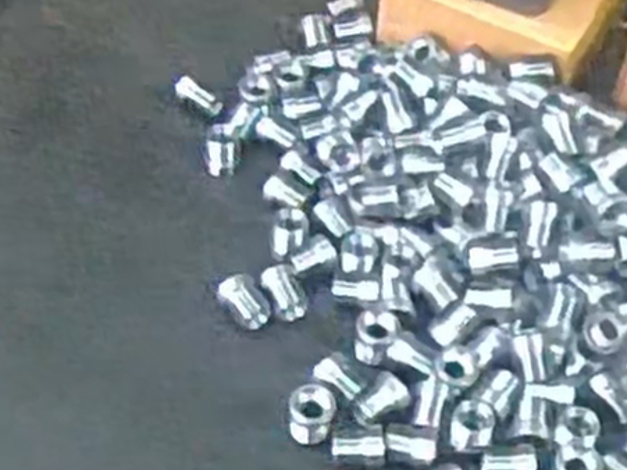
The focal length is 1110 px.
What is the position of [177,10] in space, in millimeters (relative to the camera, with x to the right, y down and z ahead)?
(-87, -142, 714)

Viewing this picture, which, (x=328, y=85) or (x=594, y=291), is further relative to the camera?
(x=328, y=85)

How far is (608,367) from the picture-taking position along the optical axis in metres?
0.520

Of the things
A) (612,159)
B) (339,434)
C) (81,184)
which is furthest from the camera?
(81,184)

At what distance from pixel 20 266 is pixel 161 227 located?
0.077 metres

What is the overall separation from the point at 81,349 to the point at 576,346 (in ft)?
0.776

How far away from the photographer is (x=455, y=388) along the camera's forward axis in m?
0.511

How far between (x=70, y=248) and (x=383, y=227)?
0.532 feet

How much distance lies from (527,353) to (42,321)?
0.769 feet

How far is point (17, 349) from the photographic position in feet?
1.730

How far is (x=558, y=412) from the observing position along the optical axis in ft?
1.654

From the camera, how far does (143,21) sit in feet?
2.301

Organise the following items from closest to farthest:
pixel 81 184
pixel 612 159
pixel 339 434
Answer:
pixel 339 434, pixel 612 159, pixel 81 184

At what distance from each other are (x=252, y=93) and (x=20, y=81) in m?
0.134

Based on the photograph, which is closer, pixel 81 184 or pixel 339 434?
pixel 339 434

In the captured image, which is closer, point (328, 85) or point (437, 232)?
point (437, 232)

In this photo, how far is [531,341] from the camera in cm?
51.9

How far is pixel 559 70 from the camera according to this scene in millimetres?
624

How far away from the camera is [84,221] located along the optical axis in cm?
58.7

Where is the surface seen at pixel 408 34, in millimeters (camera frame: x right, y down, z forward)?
(55, -116, 653)

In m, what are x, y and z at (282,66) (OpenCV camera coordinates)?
(-0.018, -0.098, 0.652)

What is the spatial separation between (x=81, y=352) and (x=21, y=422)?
1.78 inches

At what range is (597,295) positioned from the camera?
1.739 ft
